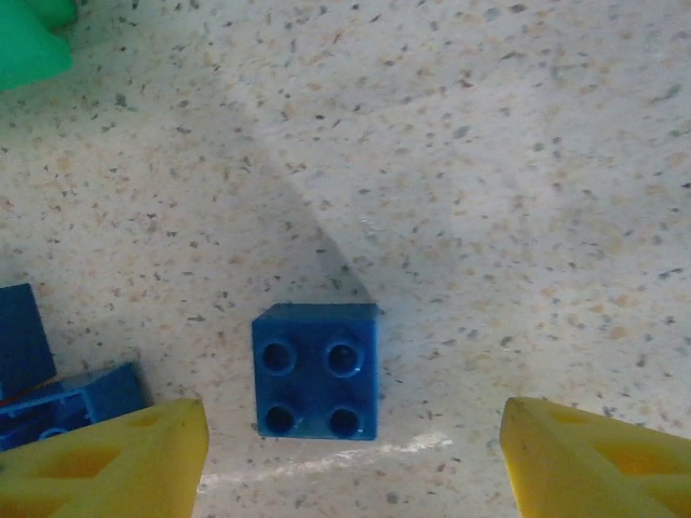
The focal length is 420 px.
Prompt: Which way, right or left in the image, would the blue lego @ (315, 350) be shoved if the blue brick @ (82, 399) were pushed straight into it?
Response: Right

Prompt: To carry something from the blue lego @ (315, 350) over to the blue brick @ (82, 399), which direction in the camera image does the arm travel, left or right?
Response: Left

